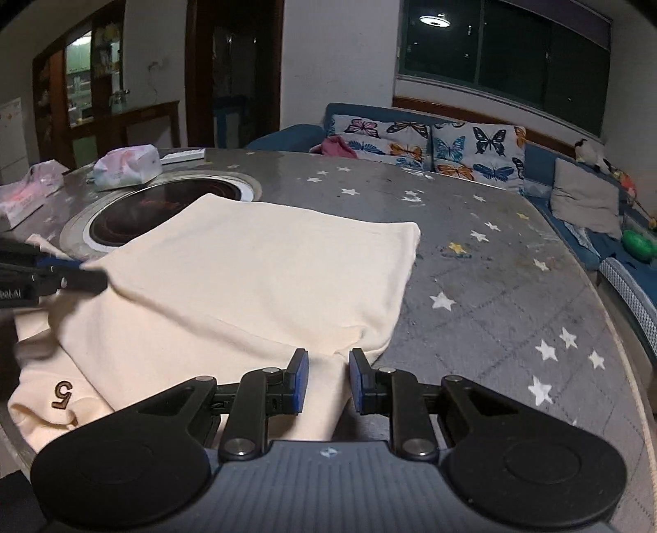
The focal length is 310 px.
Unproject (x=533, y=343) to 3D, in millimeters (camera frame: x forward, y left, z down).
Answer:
(205, -167, 49)

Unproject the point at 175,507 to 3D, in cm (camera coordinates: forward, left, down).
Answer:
(3.5, 2.5, 3.7)

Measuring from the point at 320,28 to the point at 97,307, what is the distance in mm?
2229

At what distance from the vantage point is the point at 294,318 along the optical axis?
0.20 m

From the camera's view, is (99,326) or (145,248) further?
(145,248)

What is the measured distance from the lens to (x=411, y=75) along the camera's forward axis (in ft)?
6.92

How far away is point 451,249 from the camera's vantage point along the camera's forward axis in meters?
0.32

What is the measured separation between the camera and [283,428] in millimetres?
132

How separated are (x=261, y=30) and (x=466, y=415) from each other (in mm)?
4387

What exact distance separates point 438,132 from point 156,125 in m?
2.31

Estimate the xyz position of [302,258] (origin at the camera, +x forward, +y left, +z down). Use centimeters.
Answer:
(27.1, 2.4, -2.2)

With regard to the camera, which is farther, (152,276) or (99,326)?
(152,276)

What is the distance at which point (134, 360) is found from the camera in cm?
15.2

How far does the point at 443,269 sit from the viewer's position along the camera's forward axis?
28.3 centimetres

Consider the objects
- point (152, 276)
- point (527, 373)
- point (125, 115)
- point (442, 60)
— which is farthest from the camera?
point (442, 60)

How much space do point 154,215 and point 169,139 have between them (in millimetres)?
2503

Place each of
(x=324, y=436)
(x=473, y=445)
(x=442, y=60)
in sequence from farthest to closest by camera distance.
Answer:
(x=442, y=60) > (x=324, y=436) > (x=473, y=445)

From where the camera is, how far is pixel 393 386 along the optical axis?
3.39 inches

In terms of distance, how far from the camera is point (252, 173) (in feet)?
1.65

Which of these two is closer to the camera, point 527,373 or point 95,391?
point 95,391

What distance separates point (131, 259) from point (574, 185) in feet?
7.45

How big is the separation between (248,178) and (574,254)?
21.31 inches

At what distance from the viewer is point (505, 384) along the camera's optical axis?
17.4 cm
